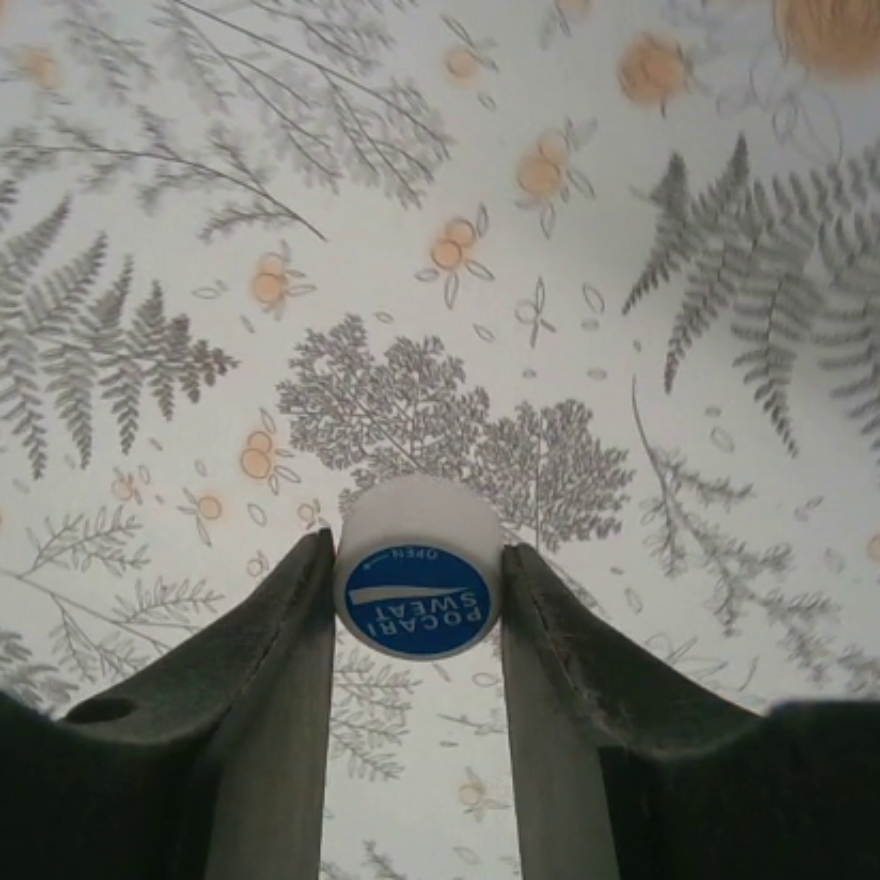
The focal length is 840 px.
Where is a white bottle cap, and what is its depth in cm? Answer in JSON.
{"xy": [419, 554], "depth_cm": 12.9}
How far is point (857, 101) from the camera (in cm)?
24.1
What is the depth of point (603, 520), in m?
0.27
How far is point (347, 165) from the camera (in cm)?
27.0
